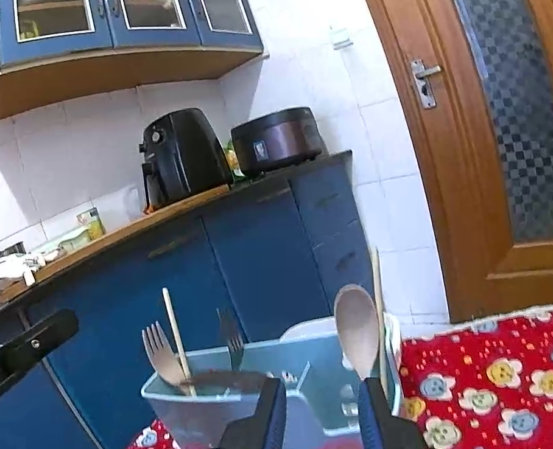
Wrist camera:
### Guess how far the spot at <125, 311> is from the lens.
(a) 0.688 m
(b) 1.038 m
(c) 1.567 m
(a)

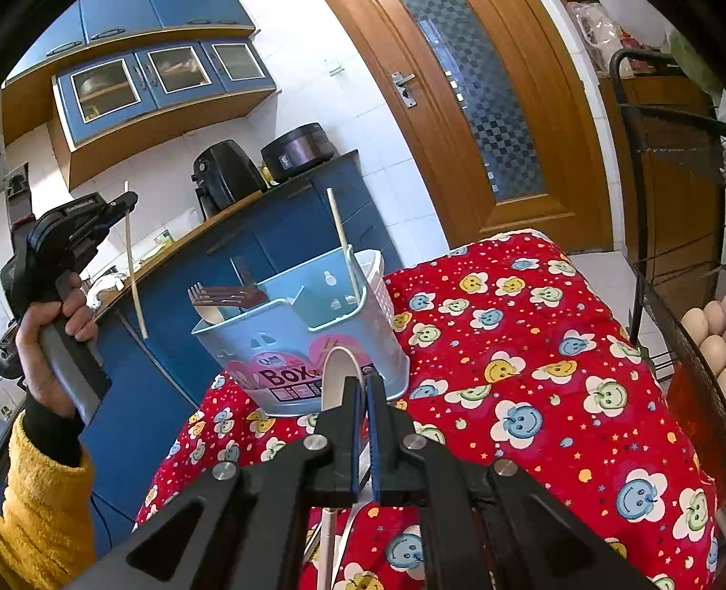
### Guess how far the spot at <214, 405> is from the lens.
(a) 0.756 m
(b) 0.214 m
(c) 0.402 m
(c)

